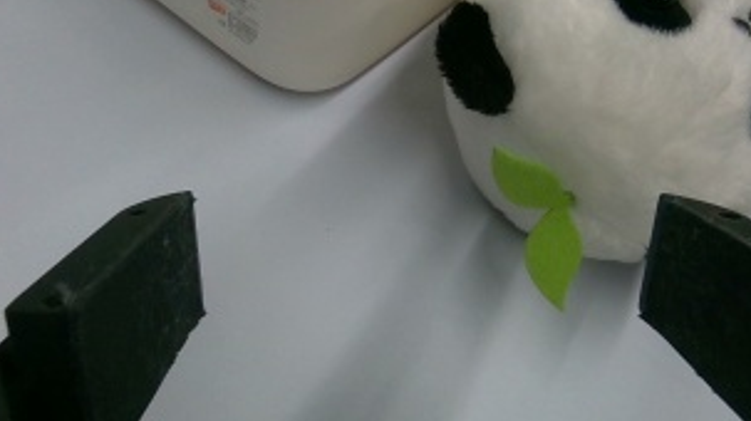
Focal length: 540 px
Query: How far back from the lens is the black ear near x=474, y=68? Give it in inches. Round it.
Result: It's about 7 inches away.
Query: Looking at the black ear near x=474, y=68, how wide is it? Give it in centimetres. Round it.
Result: Just about 2 centimetres.
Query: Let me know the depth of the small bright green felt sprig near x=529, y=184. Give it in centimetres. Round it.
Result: About 17 centimetres.
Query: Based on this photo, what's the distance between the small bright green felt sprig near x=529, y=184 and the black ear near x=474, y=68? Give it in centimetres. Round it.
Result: Around 4 centimetres.
